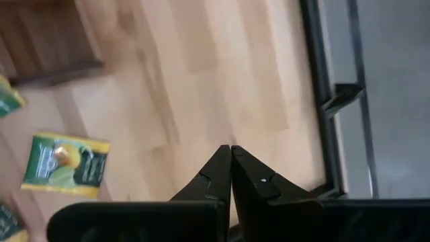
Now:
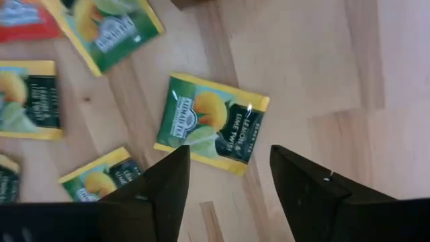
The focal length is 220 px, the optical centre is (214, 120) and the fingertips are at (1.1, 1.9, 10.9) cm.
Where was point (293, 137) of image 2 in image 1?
[129, 166]
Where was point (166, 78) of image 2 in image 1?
[31, 136]
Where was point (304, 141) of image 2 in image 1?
[137, 167]
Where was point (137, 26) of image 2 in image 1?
[4, 101]
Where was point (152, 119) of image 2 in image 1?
[19, 166]
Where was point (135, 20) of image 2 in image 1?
[1, 98]
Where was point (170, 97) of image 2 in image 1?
[34, 149]
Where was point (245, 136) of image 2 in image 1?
[95, 170]
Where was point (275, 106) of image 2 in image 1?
[114, 148]
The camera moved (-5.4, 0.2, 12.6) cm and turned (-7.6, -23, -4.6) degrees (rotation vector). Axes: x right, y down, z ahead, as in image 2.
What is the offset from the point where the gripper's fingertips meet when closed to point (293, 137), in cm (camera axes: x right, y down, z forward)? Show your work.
Match in image 1: (129, 166)
Lens distortion: small
Corrected for the turn = (129, 166) rotated by (7.6, 23, 4.6) degrees = (220, 131)
Disparity in x = 220 - 293 = -73 px
Pixels from centre = 220 - 214 = 6 px
Depth = (focal length · move right - pixels from centre · move ahead) / disparity = (220 · (-5.4) - 6 · 12.6) / (-73) = (-1188 - 75.6) / (-73) = -1263.6 / (-73) = 17.3 cm
Right of the camera = (x - centre x) · depth / focal length = (293 - 214) · 17.3 / 220 = 6.2 cm
Down from the camera = (y - centre y) · depth / focal length = (137 - 120) · 17.3 / 220 = 1.3 cm
From the fingertips = (right, down, depth) - fingertips = (6.2, 1.3, 17.3) - (1.1, 1.9, 10.9) = (5.1, -0.6, 6.4) cm
Between the fingers? no
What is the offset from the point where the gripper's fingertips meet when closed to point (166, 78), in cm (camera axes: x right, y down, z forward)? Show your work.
Match in image 1: (31, 136)
Lens distortion: small
Corrected for the turn = (31, 136) rotated by (7.6, 23, 4.6) degrees = (148, 97)
Disparity in y = 97 - 78 = 19 px
Pixels from centre = 97 - 120 = -23 px
Depth = (focal length · move down - pixels from centre · move ahead) / disparity = (220 · 0.2 - (-23) · 12.6) / 19 = (44 - (-289.8)) / 19 = 333.8 / 19 = 17.6 cm
Right of the camera = (x - centre x) · depth / focal length = (166 - 214) · 17.6 / 220 = -3.8 cm
Down from the camera = (y - centre y) · depth / focal length = (78 - 120) · 17.6 / 220 = -3.4 cm
From the fingertips = (right, down, depth) - fingertips = (-3.8, -3.4, 17.6) - (1.1, 1.9, 10.9) = (-4.9, -5.3, 6.7) cm
Between the fingers? no
